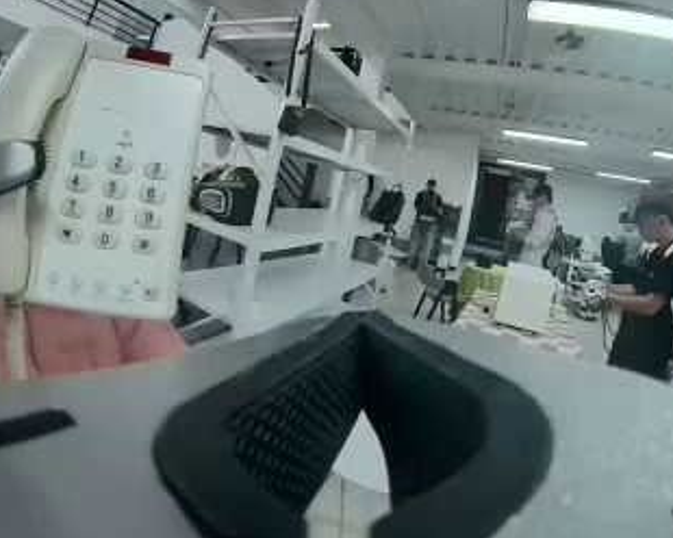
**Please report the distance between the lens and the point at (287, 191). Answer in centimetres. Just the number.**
646

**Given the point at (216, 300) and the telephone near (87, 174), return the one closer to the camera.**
telephone near (87, 174)

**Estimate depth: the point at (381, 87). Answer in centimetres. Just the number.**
298

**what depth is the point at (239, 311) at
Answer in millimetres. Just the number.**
1314

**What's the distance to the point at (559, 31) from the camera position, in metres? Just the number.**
1.84

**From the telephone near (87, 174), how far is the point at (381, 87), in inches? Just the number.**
132

